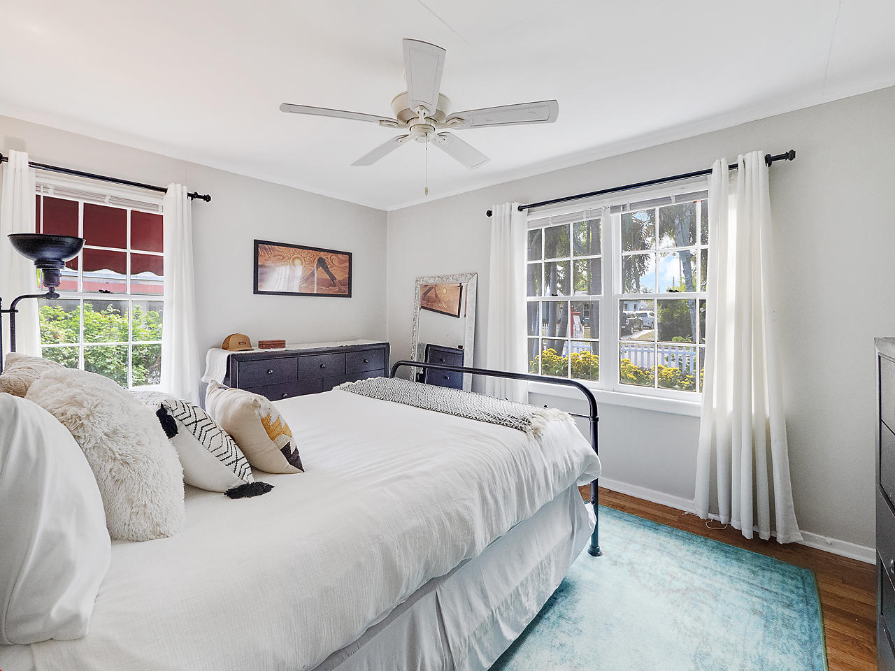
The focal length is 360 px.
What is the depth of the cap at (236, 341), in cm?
273.5
